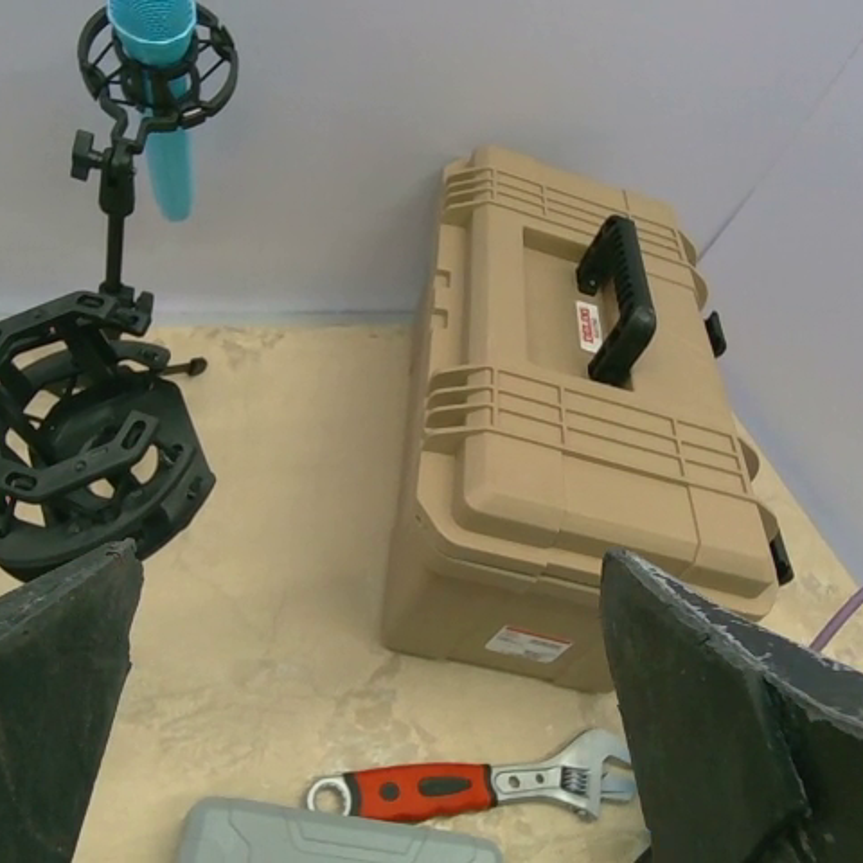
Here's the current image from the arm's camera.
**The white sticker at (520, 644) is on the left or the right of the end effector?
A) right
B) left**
A

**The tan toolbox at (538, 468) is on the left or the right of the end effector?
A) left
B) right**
B

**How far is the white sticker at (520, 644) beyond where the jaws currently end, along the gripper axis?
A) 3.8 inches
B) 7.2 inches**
B

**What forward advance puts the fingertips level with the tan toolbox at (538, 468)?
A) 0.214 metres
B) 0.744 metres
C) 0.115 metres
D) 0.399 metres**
A

